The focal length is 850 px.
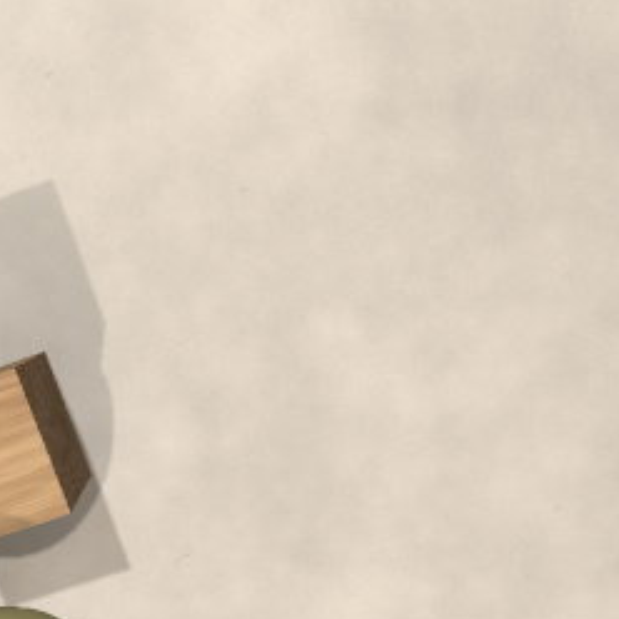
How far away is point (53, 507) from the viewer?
0.731ft

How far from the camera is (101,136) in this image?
261 mm

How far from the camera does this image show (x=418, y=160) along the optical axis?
272 millimetres

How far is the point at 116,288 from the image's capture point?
0.264 metres

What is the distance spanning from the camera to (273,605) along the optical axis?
275 millimetres

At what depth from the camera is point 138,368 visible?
26.6 centimetres

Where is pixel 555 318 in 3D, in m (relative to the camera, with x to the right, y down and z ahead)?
(0.074, 0.004, 0.280)

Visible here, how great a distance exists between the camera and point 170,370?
0.267m

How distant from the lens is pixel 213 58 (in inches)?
10.37

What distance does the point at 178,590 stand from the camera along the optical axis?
271 millimetres
